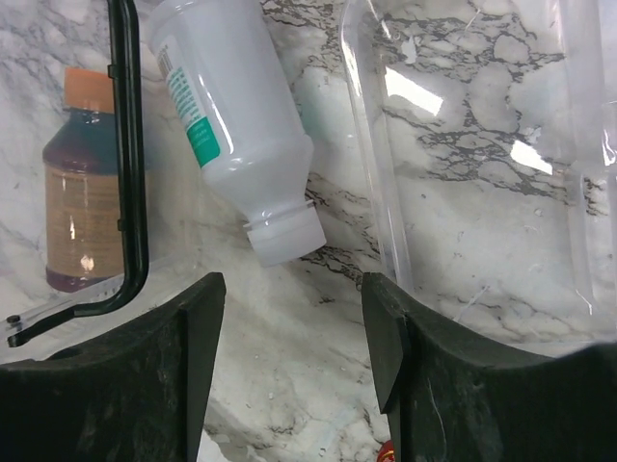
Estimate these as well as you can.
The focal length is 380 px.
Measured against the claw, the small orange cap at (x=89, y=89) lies left.
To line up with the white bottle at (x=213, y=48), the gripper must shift left.
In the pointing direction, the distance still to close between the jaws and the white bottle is 48 mm.
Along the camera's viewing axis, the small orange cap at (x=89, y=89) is 156 mm out.
